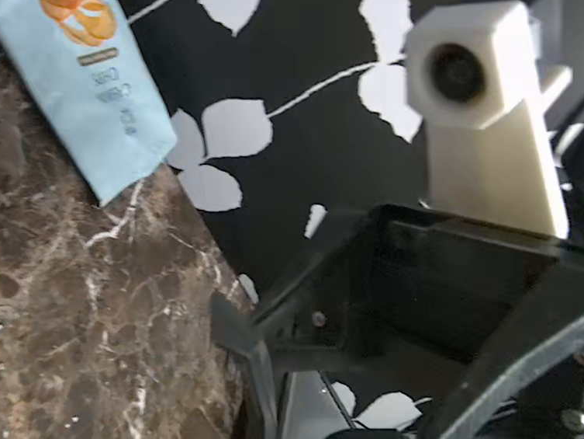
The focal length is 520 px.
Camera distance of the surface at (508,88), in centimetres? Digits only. 15.3
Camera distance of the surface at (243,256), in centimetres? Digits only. 72.6
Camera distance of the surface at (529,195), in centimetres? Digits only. 17.7
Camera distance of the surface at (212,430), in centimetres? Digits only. 46.8
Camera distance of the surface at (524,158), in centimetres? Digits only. 17.3
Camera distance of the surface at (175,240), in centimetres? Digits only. 54.6
